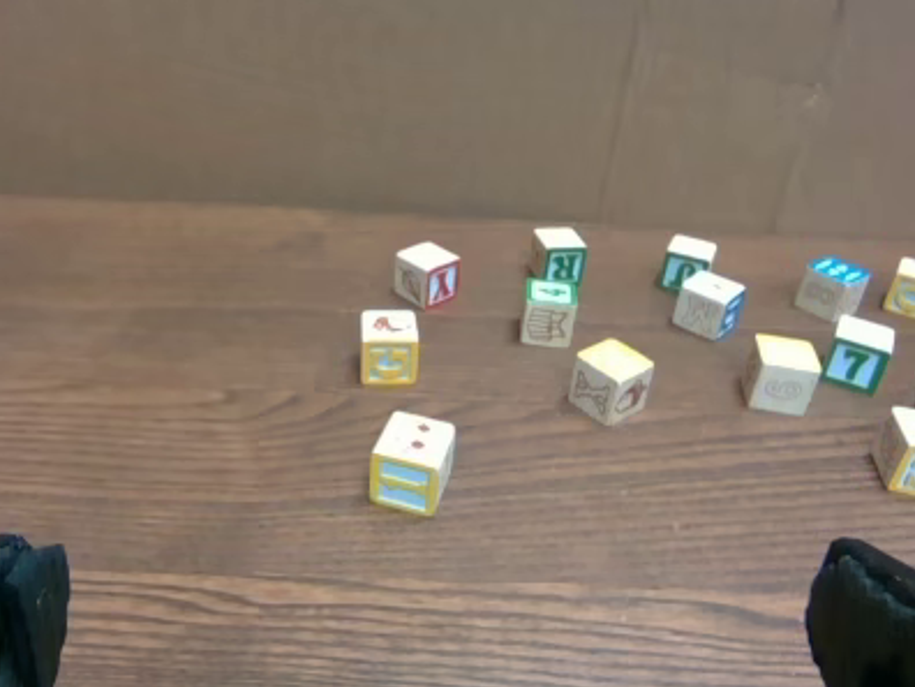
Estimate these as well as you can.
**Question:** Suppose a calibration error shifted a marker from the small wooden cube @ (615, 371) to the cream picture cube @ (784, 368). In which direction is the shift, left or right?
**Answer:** right

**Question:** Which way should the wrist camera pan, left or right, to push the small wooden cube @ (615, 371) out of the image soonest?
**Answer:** left

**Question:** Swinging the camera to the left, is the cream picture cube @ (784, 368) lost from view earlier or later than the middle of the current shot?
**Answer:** earlier

